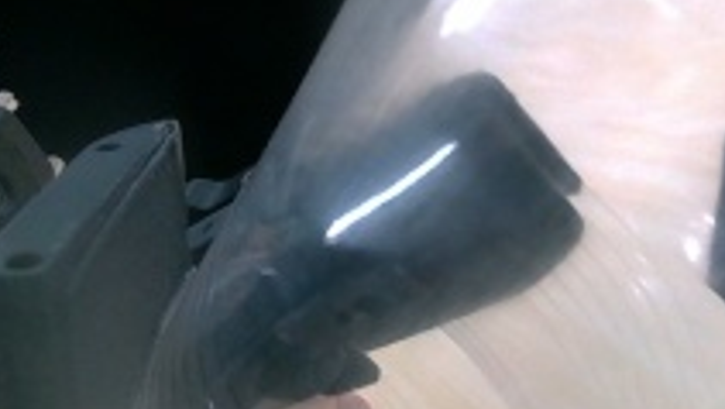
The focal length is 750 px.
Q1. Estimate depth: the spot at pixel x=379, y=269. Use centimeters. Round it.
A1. approx. 8 centimeters

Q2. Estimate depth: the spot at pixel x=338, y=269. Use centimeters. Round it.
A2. approx. 8 centimeters

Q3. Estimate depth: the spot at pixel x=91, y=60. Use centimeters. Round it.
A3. approx. 114 centimeters

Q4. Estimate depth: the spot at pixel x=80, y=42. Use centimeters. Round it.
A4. approx. 113 centimeters

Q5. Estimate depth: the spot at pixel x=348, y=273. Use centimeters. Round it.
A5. approx. 8 centimeters

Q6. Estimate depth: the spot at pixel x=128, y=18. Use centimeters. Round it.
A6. approx. 114 centimeters

